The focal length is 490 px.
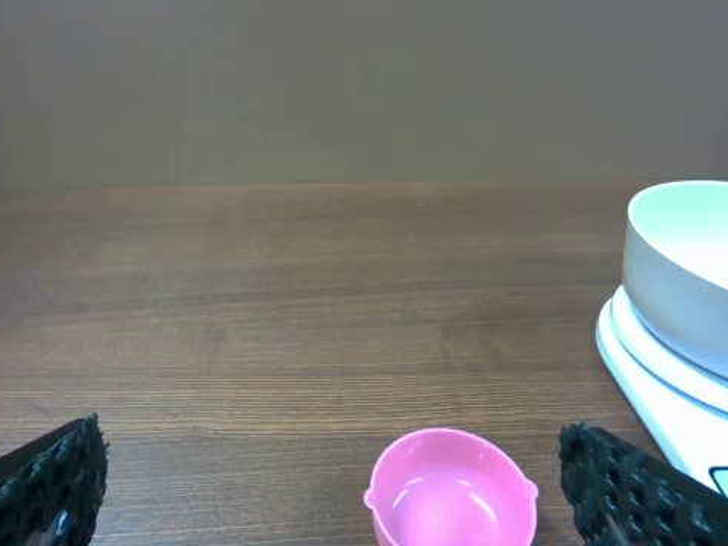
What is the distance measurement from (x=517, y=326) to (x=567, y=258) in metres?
0.125

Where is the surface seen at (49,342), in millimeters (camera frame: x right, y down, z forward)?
(-235, 52, 356)

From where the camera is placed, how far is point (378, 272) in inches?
17.45

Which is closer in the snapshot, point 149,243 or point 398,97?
point 149,243

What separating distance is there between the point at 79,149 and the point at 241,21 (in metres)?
0.249

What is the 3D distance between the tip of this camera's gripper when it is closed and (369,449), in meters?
0.202

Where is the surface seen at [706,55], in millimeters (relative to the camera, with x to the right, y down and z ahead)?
(375, -239, 550)

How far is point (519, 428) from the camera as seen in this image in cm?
30.1

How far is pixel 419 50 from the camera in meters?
0.533

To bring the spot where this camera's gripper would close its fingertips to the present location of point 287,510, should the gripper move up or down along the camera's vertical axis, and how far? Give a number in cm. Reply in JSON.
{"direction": "down", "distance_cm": 8.9}

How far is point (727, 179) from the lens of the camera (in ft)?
2.089

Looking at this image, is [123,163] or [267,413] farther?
[123,163]

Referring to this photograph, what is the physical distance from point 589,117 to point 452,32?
0.635 feet

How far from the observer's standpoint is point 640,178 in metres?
0.630

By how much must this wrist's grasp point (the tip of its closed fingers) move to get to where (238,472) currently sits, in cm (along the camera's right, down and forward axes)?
(-6.5, 7.7, 17.5)

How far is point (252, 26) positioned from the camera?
0.511 meters

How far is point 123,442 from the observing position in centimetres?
28.5

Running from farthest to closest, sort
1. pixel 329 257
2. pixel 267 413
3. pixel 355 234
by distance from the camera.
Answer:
1. pixel 355 234
2. pixel 329 257
3. pixel 267 413

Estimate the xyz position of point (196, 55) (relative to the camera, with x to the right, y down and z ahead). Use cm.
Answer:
(-18.1, -23.5, 52.3)

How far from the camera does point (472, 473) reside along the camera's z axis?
25.5 cm

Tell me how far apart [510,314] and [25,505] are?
0.364 meters

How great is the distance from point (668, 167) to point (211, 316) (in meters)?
0.580

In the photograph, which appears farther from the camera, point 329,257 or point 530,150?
point 530,150

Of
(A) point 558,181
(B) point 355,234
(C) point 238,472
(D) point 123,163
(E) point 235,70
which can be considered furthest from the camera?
(A) point 558,181

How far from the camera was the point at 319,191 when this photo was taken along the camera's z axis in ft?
1.922

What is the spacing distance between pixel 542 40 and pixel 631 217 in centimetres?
31.9

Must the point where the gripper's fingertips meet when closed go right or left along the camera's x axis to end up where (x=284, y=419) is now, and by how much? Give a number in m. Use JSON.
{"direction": "left", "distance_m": 0.045}
